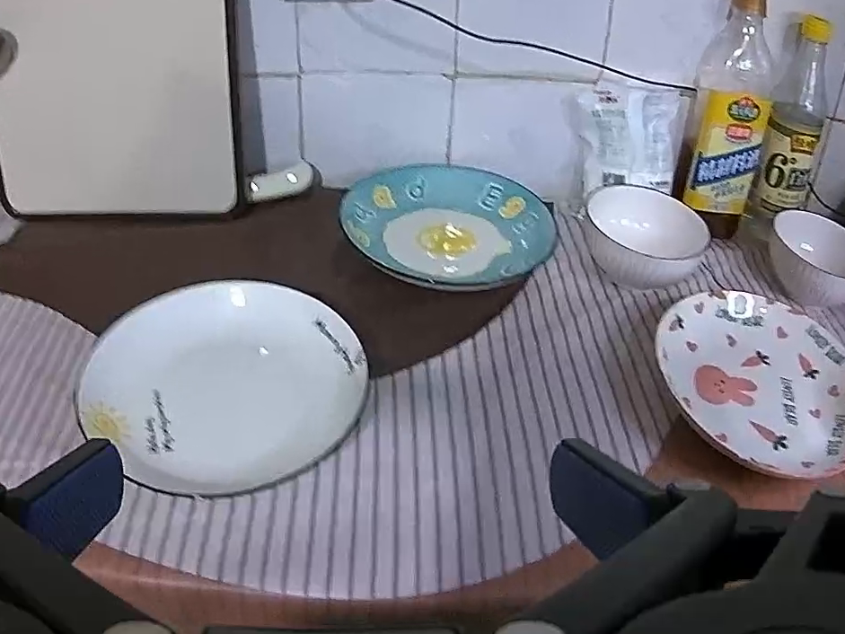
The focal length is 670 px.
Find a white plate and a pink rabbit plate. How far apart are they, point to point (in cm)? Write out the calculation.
White plate: pixel (224, 400), depth ≈ 47.7 cm
Pink rabbit plate: pixel (767, 386), depth ≈ 44.8 cm
Gap across the image ≈ 42.6 cm
Depth gap = 47.7 - 44.8 = 2.9 cm
Total distance = sqrt(gap across the image^2 + depth gap^2) = sqrt(42.6^2 + 2.9^2) = 42.7 cm
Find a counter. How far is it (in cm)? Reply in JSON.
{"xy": [412, 543], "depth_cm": 38.2}
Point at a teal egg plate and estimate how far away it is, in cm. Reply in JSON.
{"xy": [448, 229], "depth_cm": 63.6}
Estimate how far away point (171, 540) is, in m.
0.387
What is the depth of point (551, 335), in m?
0.521
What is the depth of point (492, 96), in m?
0.641
